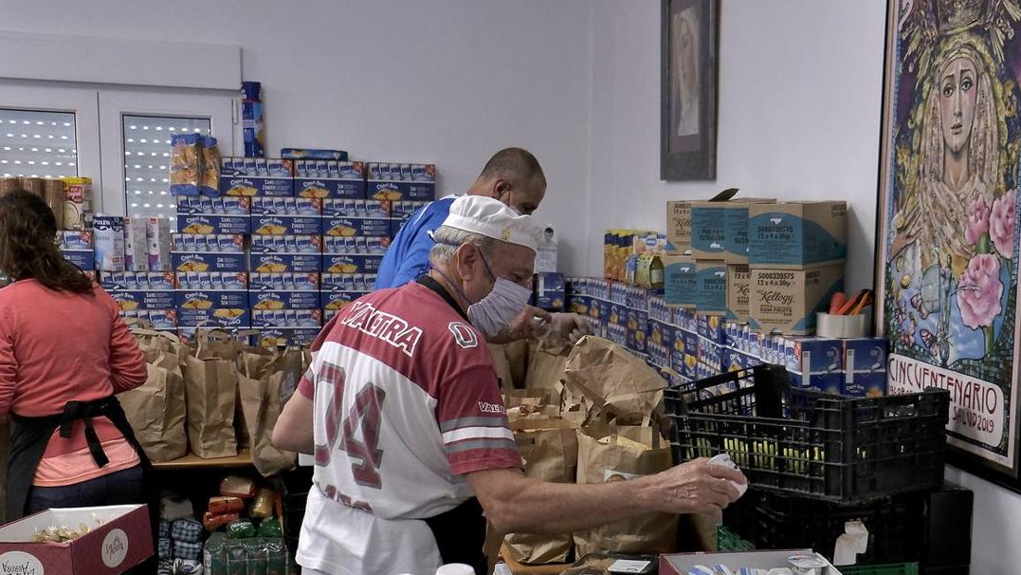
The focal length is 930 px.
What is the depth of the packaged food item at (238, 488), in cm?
442.6
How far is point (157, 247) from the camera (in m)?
5.625
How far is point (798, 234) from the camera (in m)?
2.824
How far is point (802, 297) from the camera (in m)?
2.803
